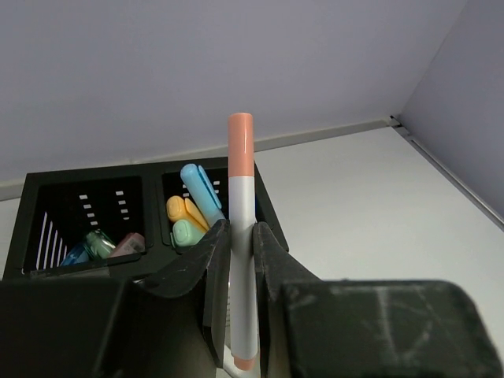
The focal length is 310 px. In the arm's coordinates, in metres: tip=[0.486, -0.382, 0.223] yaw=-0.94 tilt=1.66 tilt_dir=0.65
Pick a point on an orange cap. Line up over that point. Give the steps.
Orange cap: pixel (240, 122)
Where the gripper would land: (242, 227)
Offset right in the image ≈ -0.007 m
Offset up in the image ≈ 0.033 m
Image right, in the arm's axes = (cos(yaw), sin(yaw)) = (cos(-0.94), sin(-0.94)) = (0.590, -0.808)
Image up, in the arm's axes = (-sin(yaw), cos(yaw)) = (0.808, 0.590)
Move = offset right · image right + offset up · image up = -0.007 · (0.590, -0.808) + 0.033 · (0.808, 0.590) = (0.023, 0.025) m
Goal = tip + move = (0.486, -0.382) + (0.023, 0.025) = (0.509, -0.357) m
Distance to move = √(0.023² + 0.025²) = 0.034 m
Lined up to begin with (within 0.02 m)? 0.034 ≥ 0.02, so no
